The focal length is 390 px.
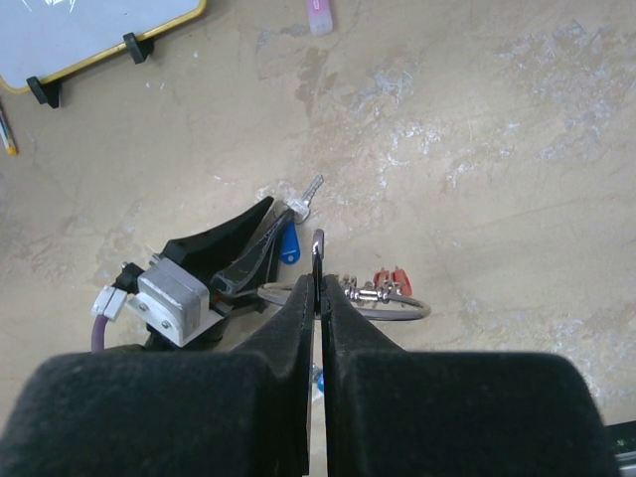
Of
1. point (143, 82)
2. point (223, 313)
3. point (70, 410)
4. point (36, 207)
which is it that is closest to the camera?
point (70, 410)

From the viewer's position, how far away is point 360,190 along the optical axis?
0.381 metres

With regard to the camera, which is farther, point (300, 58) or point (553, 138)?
point (300, 58)

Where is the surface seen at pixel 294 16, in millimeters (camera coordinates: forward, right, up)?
(415, -32, 244)

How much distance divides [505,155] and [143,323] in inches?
16.38

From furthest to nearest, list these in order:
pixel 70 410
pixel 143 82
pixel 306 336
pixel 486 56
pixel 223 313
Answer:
pixel 143 82 → pixel 486 56 → pixel 223 313 → pixel 306 336 → pixel 70 410

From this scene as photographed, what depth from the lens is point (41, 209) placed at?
50.2 centimetres

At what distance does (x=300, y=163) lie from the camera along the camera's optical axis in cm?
40.1

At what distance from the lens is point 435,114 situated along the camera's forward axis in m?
0.365

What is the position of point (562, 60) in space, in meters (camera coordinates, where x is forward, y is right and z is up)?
(0.336, 0.208, 0.160)

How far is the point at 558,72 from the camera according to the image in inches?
13.25

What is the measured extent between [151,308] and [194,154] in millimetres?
238

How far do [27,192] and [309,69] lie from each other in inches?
16.13

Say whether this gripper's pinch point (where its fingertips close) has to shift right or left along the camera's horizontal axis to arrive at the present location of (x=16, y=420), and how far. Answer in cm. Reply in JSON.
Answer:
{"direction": "left", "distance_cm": 2.4}

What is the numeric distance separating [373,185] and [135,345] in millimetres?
266

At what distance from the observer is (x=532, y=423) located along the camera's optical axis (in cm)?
3.0

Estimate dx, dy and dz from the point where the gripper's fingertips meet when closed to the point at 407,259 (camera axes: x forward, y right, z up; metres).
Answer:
(0.213, 0.078, 0.001)

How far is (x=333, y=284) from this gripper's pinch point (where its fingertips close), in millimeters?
21

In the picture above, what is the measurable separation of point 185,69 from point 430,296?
1.228 feet

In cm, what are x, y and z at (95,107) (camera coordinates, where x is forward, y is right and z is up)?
(48.8, -28.9, 17.2)

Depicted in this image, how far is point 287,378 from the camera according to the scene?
4.3cm

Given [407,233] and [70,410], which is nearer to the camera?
[70,410]

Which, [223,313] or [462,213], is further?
[462,213]

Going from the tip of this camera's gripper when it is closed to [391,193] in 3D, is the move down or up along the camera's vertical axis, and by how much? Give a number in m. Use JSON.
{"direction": "up", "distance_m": 0.064}

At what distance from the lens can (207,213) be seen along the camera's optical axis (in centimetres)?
42.9

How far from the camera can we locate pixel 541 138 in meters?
0.337

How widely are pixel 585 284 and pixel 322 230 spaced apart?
0.765ft
